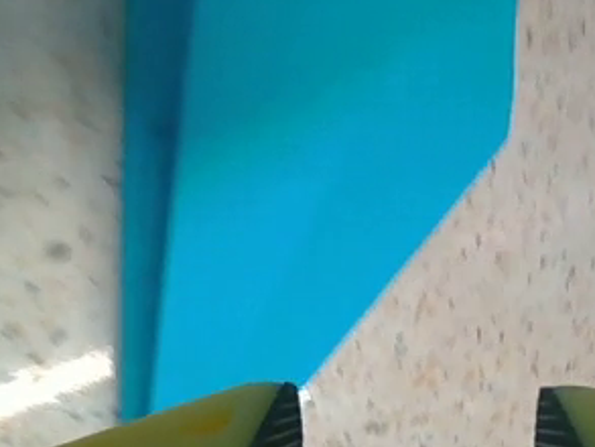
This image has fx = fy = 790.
The spot at pixel (431, 254) sits 7.5 inches from the camera.
The camera depth at the spot at pixel (23, 59) is 5.4 inches.
The depth of the spot at pixel (427, 374) is 7.9 inches.
Looking at the spot at pixel (370, 25) and the spot at pixel (490, 122), the one further back is the spot at pixel (490, 122).
In camera coordinates, the spot at pixel (435, 9) has a depth of 6.6 inches.
